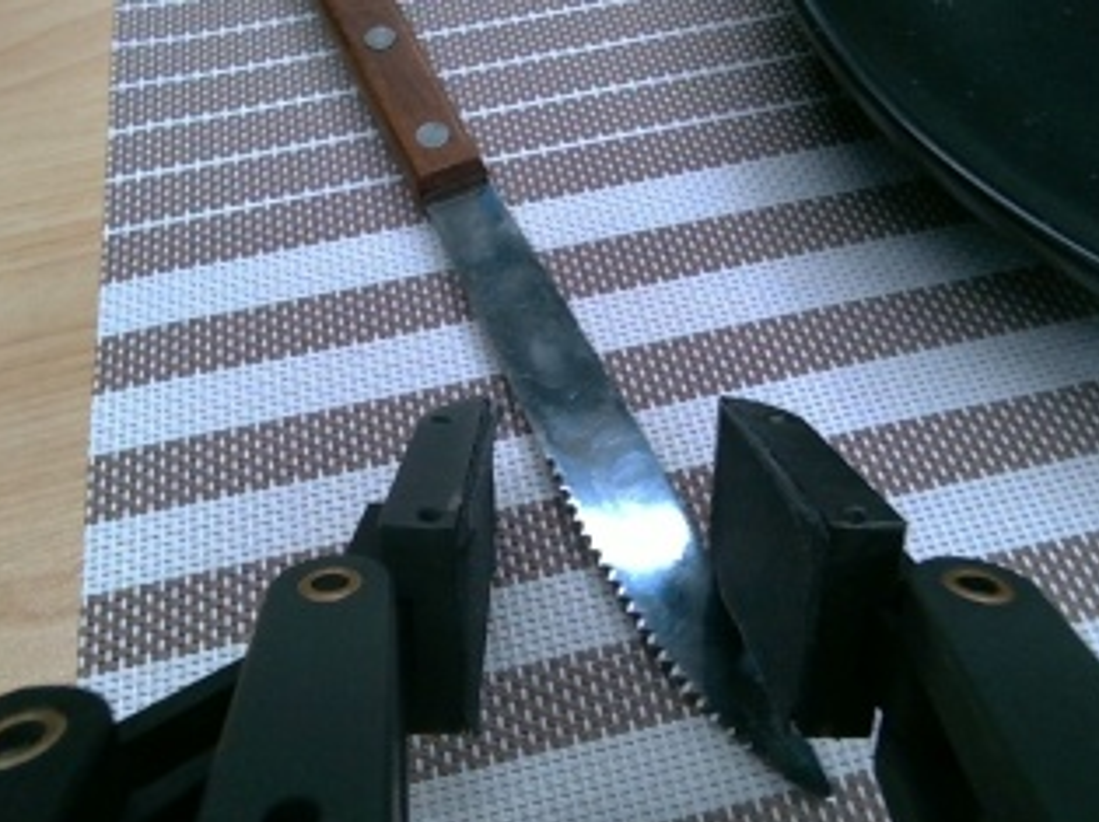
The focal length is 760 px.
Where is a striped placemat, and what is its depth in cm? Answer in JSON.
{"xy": [778, 274], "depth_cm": 13.1}
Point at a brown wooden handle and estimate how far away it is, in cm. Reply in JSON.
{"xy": [411, 106], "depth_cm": 13.9}
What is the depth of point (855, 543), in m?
0.068
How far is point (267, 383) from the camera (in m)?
0.125
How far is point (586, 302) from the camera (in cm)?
13.0
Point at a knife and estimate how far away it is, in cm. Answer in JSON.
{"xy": [624, 498], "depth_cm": 11.0}
